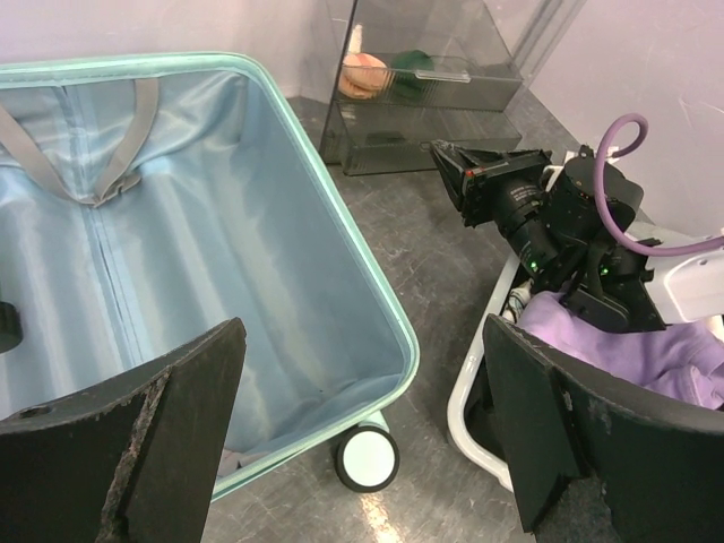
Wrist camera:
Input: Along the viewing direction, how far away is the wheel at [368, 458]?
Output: 38.4 cm or so.
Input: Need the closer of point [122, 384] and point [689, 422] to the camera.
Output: Looks like point [689, 422].
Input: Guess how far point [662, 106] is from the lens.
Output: 71.0 cm from the camera.
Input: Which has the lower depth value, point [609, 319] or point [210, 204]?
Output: Point [609, 319] is in front.
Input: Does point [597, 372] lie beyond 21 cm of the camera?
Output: No.
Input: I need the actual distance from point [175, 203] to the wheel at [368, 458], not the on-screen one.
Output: roughly 33.7 cm
